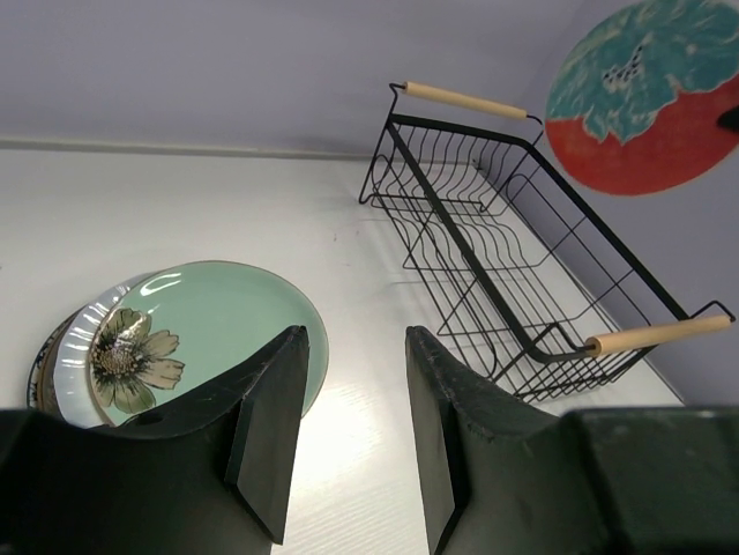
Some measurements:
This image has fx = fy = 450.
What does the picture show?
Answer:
A gripper's two dark fingers point over a white surface with a stack of plates on the left, a wire rack with wooden handles on the right, and a red and teal round item at the upper right.
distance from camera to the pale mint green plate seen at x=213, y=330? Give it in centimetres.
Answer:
Approx. 42.2 cm.
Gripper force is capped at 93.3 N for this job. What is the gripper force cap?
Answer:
The gripper force cap is 93.3 N.
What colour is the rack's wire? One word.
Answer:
Black
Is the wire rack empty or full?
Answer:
It is empty
